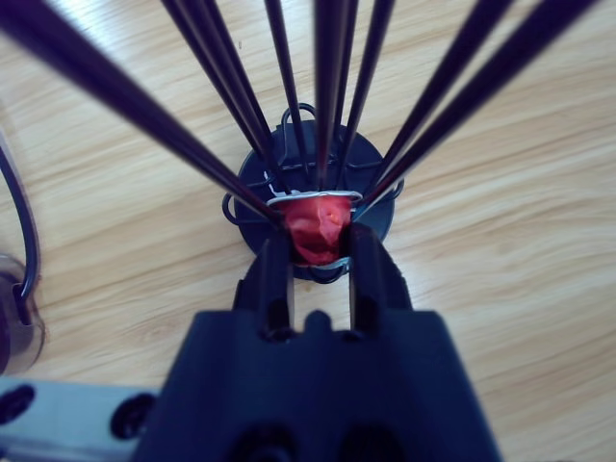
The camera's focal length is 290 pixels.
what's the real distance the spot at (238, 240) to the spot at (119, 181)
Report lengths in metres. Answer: 0.097 meters
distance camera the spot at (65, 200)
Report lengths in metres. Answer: 0.208 meters
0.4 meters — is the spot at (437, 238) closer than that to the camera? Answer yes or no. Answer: yes
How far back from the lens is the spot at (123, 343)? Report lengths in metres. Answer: 0.203 meters
